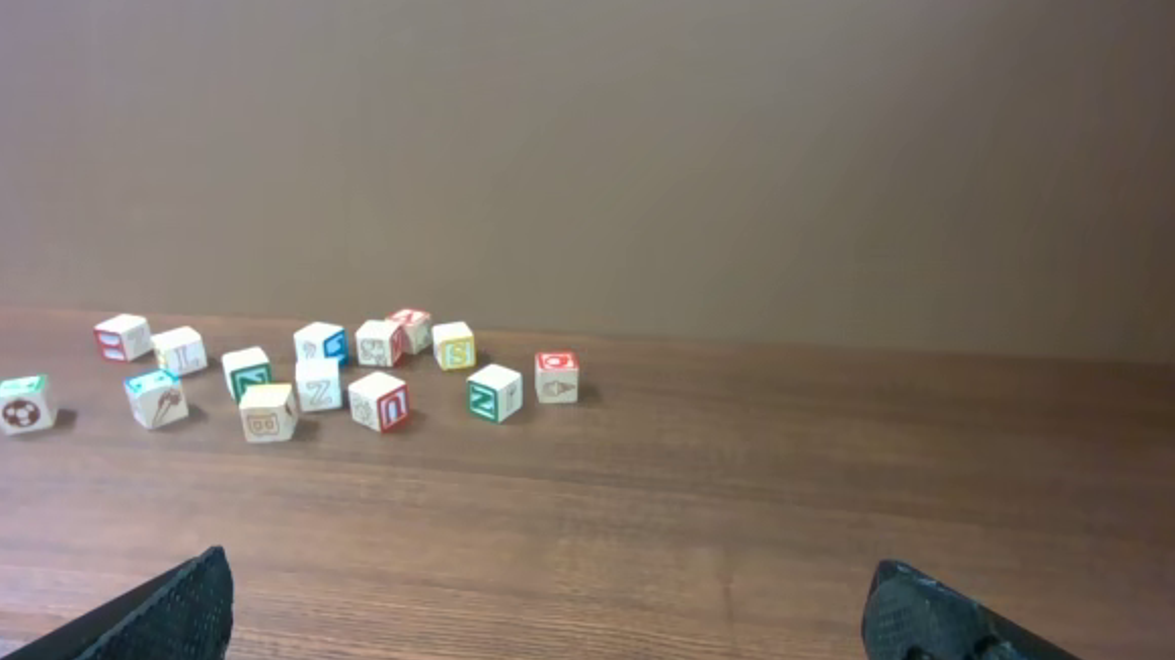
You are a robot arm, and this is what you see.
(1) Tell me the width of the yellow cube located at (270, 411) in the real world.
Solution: approximately 3.8 centimetres
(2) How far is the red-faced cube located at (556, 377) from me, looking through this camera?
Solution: approximately 50.6 centimetres
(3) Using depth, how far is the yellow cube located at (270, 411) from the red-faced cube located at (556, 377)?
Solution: approximately 20.5 centimetres
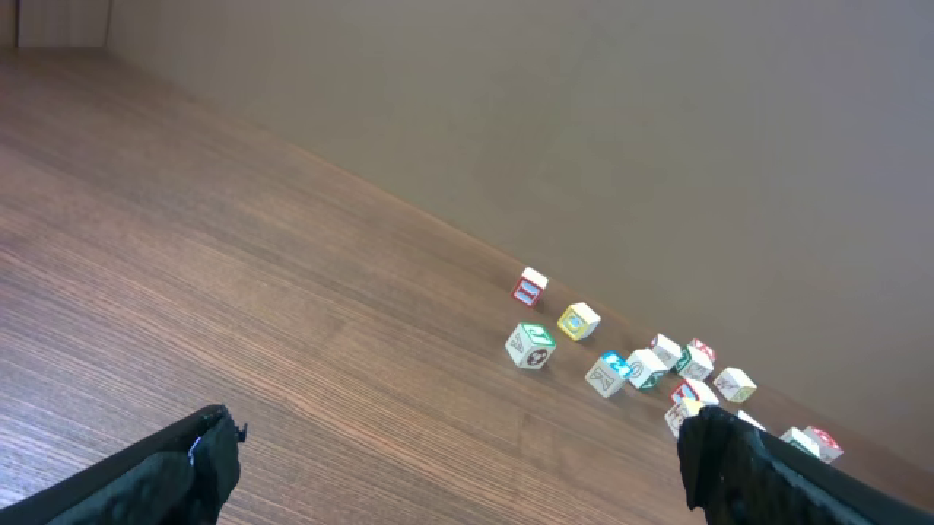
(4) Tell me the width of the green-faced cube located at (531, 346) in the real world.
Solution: approximately 4.0 centimetres
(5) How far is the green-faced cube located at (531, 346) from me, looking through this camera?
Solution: approximately 42.6 centimetres
